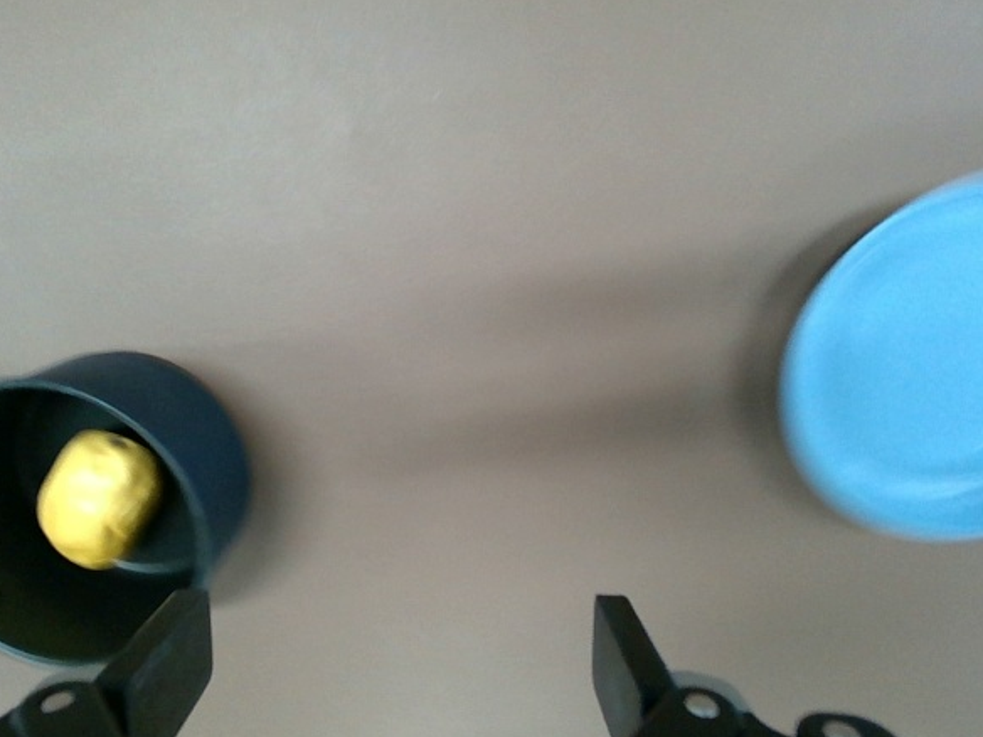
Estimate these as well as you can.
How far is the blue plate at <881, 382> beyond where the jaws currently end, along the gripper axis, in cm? About 20.3 cm
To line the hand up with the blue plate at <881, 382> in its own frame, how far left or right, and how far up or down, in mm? 256 mm right, 29 mm up
